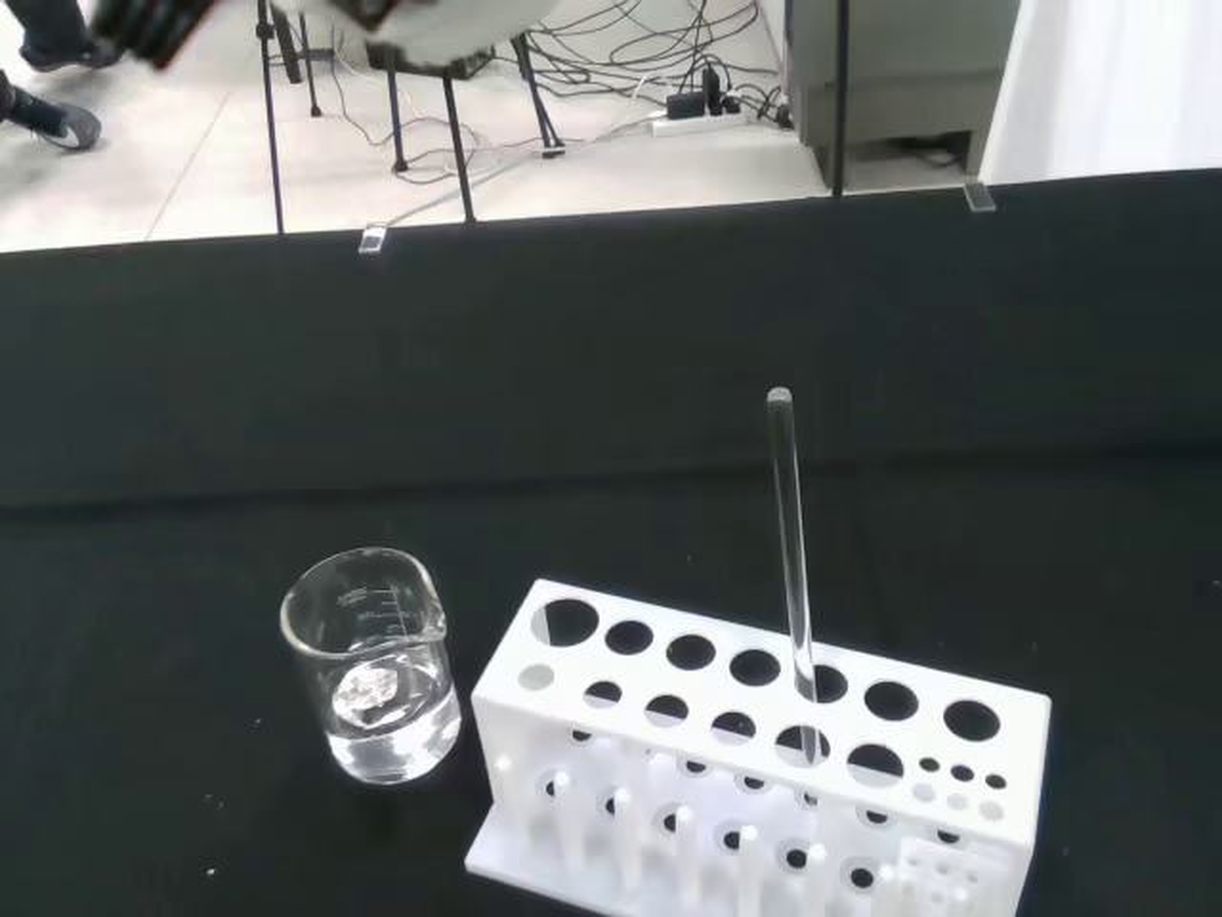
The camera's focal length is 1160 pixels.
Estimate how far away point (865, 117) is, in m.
2.460
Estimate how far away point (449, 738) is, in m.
0.571
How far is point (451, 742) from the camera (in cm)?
57.5
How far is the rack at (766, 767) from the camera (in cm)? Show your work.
Actual size ≈ 22.7 cm
Edge pixels: (475, 723), (1031, 852)
Size in pixels = sqrt((1031 - 475)^2 + (852 - 723)^2) = 571 px
Distance = focal length * actual size / size in pixels = 1160 * 22.7 / 571 = 46.1 cm
